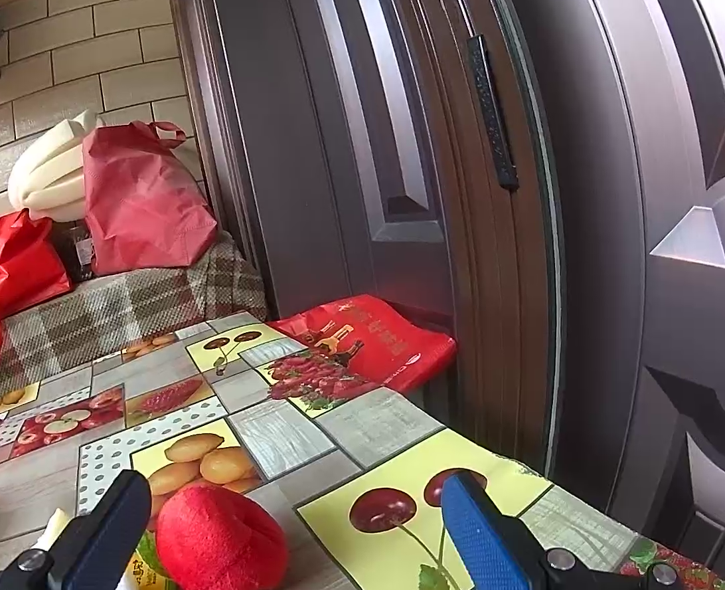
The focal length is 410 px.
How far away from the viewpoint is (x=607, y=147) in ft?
1.128

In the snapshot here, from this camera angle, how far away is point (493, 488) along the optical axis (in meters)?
0.214

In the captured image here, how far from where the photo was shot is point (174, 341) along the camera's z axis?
1.967 ft

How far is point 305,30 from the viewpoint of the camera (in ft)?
2.497

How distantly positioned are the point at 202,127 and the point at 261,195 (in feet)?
0.934

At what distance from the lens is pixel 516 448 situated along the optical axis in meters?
0.393

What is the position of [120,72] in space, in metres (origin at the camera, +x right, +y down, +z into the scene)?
(-0.644, -0.680, 0.901)

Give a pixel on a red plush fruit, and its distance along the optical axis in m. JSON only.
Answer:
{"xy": [220, 544], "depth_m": 0.138}

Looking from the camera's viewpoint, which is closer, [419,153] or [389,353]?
[419,153]

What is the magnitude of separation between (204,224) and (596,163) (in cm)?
63.4

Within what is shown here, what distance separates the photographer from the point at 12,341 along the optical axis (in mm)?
577

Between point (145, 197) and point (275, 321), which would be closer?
point (145, 197)

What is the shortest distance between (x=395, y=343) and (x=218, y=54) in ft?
2.338

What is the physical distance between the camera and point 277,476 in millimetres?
259

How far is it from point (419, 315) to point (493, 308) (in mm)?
344

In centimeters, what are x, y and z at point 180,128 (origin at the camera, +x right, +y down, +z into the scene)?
(-48.4, -49.0, 100.9)

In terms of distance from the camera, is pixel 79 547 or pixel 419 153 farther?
pixel 419 153

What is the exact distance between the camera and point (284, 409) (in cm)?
34.8
